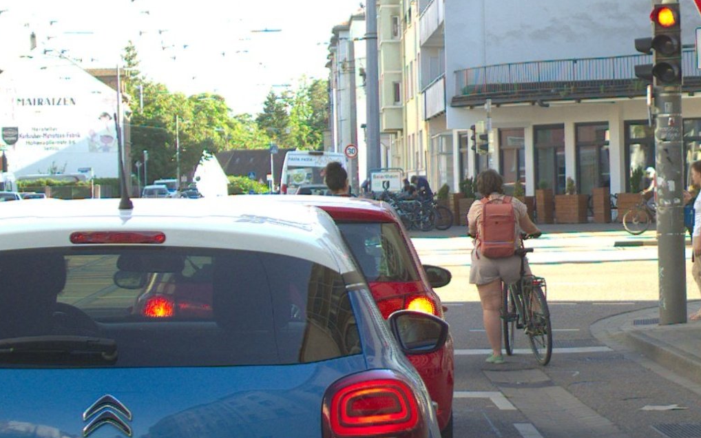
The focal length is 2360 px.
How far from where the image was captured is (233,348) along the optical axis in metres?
5.66

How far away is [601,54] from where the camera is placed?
73.8 meters

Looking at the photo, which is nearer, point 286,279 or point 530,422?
point 286,279

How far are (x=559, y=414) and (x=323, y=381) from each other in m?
10.5

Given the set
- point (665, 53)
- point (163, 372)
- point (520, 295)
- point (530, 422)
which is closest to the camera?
point (163, 372)

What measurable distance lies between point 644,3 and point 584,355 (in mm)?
53763

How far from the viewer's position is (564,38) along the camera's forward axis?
7374 centimetres

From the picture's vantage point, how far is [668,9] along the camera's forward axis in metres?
73.8

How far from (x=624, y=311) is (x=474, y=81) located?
156ft

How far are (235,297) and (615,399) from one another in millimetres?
11490

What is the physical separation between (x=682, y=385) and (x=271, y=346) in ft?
41.1

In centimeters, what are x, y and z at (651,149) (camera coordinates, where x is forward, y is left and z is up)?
(7014, -896, 207)

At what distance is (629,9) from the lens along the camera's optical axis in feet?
242

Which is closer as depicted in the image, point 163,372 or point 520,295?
point 163,372

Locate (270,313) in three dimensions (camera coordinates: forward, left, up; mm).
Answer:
(5878, 199, -233)

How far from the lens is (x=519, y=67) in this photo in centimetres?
7370

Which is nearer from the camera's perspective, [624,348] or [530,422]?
[530,422]

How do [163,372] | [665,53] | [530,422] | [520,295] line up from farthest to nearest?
1. [665,53]
2. [520,295]
3. [530,422]
4. [163,372]

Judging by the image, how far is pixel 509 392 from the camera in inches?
696

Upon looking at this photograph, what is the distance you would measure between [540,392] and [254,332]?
12298 millimetres

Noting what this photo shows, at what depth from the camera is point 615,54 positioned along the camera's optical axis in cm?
7379

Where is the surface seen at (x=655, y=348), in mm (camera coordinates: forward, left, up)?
(21308, -2759, -1162)

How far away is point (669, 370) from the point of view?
19.2m
